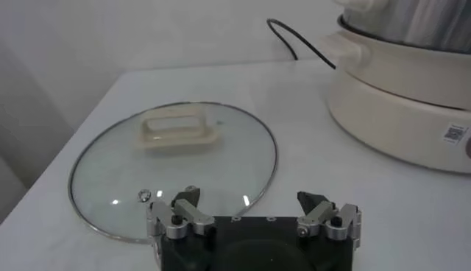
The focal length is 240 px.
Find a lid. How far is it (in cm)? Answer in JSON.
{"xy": [202, 145], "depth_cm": 35.6}
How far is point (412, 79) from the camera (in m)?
0.264
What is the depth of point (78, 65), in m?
0.577
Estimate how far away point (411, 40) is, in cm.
24.8
